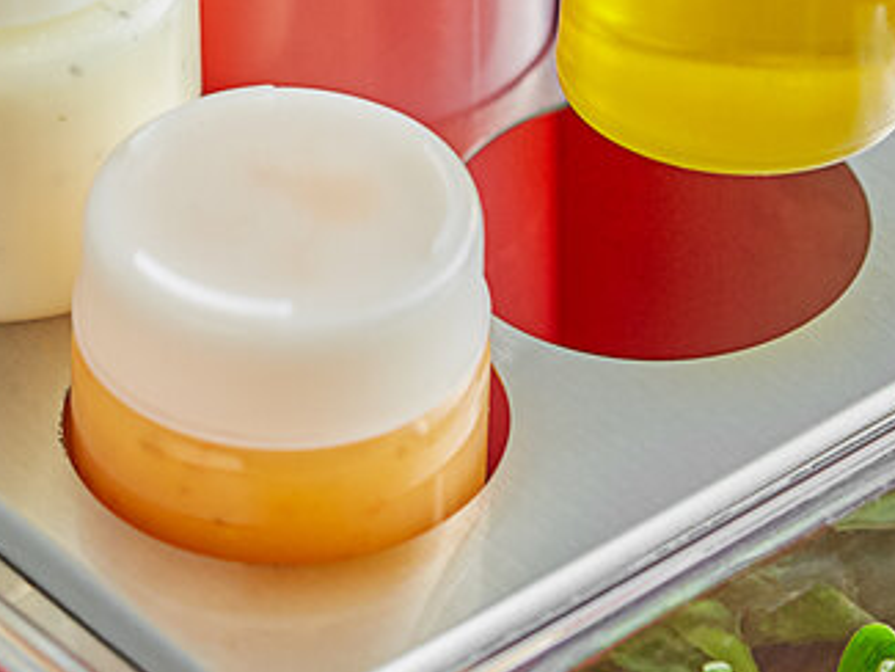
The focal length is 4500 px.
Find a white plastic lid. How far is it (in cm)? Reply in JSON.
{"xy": [282, 268], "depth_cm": 64.2}
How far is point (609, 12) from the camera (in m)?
0.637
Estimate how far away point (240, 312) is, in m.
0.633
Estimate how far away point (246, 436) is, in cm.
64.2
